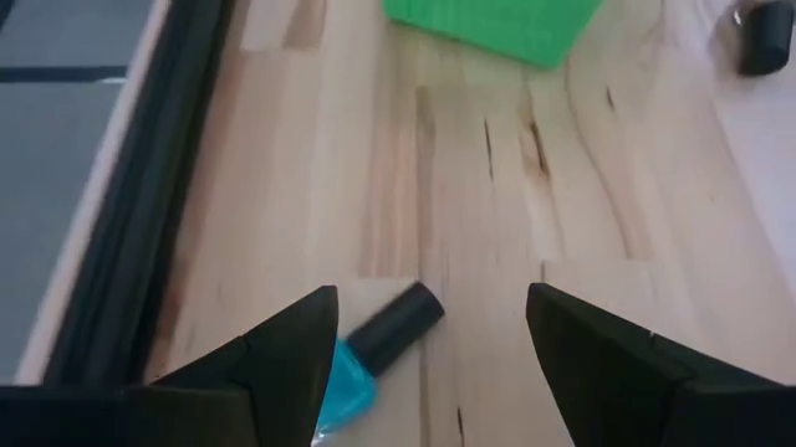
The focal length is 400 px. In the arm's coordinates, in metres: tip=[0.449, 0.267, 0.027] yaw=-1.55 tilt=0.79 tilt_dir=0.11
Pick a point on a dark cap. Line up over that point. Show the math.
Dark cap: pixel (398, 319)
Where the gripper would land: (438, 321)
Gap right in the picture ≈ -0.013 m
Gap up in the picture ≈ 0.000 m
Picture right, in the arm's axes = (cos(yaw), sin(yaw)) = (cos(-1.55), sin(-1.55)) = (0.021, -1.000)
Picture up, in the arm's axes = (-sin(yaw), cos(yaw)) = (1.000, 0.021)
Move = gap right × picture right + gap up × picture up = -0.013 × (0.021, -1.000) + 0.000 × (1.000, 0.021) = (0.000, 0.013) m
New position = tip + move = (0.449, 0.267) + (0.000, 0.013) = (0.449, 0.280) m
Distance to move = √(0.000² + 0.013²) = 0.013 m
Lined up to begin with (within 0.02 m)? 0.013 < 0.02, so yes
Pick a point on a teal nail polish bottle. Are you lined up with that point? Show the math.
Teal nail polish bottle: pixel (355, 371)
Where the gripper would land: (438, 321)
Gap right in the picture ≈ -0.026 m
Gap up in the picture ≈ -0.016 m
Picture right, in the arm's axes = (cos(yaw), sin(yaw)) = (cos(-1.55), sin(-1.55)) = (0.021, -1.000)
Picture up, in the arm's axes = (-sin(yaw), cos(yaw)) = (1.000, 0.021)
Move = gap right × picture right + gap up × picture up = -0.026 × (0.021, -1.000) + (-0.016) × (1.000, 0.021) = (-0.017, 0.026) m
New position = tip + move = (0.449, 0.267) + (-0.017, 0.026) = (0.432, 0.293) m
Distance to move = √((-0.017)² + 0.026²) = 0.031 m
Lined up (within 0.02 m)? 0.031 ≥ 0.02, so no
